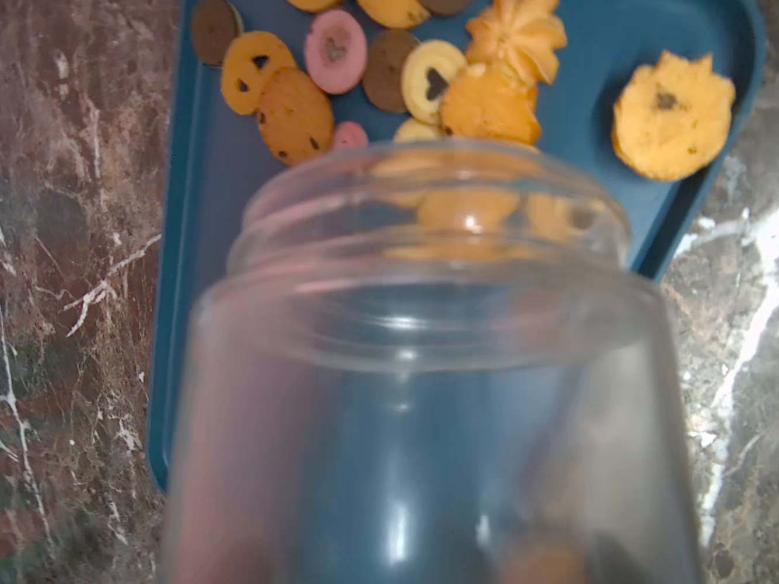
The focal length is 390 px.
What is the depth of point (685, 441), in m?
0.177
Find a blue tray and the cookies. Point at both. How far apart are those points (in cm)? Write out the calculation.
Blue tray: at (195, 266), depth ≈ 26.1 cm
Cookies: at (293, 115), depth ≈ 19.4 cm
Difference in the image plane ≈ 10.5 cm
Depth difference = 26.1 - 19.4 = 6.7 cm
Total distance = sqrt(difference in the image plane^2 + depth difference^2) = sqrt(10.5^2 + 6.7^2) = 12.5 cm
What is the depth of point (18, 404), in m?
0.386
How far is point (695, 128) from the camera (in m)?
0.146
